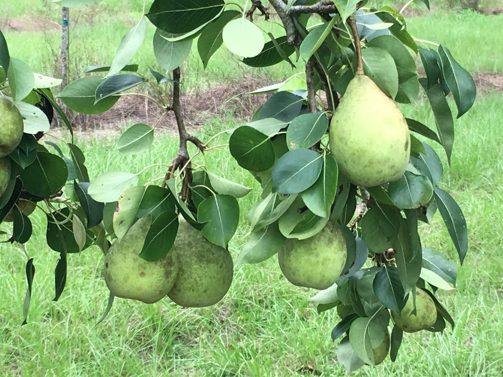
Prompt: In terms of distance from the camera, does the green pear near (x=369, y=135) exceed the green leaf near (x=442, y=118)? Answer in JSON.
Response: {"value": false}

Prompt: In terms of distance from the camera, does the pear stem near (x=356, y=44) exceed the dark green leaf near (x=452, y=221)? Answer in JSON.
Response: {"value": false}

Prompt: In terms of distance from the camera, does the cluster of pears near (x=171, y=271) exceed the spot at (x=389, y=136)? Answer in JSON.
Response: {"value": true}

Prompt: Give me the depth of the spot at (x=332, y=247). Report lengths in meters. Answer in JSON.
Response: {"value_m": 0.725}

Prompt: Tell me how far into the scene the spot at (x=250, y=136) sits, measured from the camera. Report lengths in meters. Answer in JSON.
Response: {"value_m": 0.710}

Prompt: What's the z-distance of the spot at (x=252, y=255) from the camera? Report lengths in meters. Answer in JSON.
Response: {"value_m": 0.724}

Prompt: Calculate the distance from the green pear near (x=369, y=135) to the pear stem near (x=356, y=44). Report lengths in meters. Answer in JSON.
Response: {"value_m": 0.082}

